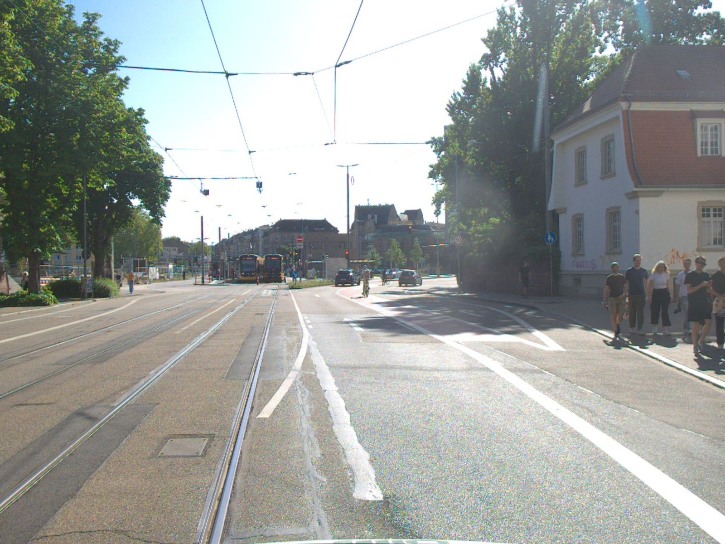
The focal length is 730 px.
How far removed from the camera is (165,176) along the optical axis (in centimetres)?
4788

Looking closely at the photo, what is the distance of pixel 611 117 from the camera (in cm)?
3160

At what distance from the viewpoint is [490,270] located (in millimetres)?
48340

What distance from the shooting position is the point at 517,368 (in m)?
11.8

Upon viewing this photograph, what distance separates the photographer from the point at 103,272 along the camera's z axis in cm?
4949

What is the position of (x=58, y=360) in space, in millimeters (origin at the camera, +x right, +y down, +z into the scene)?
(-5399, 1495, 12925)

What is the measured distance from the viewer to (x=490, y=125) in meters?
48.8

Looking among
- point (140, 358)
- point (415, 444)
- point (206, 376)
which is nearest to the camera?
point (415, 444)

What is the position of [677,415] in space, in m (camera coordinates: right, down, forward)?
(3.58, 1.55, 8.37)

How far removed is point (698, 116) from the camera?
30.3 meters

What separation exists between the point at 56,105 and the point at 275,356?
2289 centimetres

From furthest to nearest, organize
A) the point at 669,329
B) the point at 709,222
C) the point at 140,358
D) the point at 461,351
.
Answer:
the point at 709,222 → the point at 669,329 → the point at 461,351 → the point at 140,358

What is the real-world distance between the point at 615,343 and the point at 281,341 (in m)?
7.37

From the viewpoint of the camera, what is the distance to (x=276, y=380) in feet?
33.2

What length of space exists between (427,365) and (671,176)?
71.3 ft

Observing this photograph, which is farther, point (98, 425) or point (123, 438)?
point (98, 425)

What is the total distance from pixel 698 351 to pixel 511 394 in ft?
22.1

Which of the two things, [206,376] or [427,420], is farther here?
[206,376]

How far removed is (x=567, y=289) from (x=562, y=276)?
108 cm

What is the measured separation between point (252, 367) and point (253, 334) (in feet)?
19.8

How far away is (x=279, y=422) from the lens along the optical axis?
7420mm

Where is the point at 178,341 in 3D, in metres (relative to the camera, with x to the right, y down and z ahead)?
(-4.04, 1.45, 16.05)

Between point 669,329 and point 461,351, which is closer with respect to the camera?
point 461,351
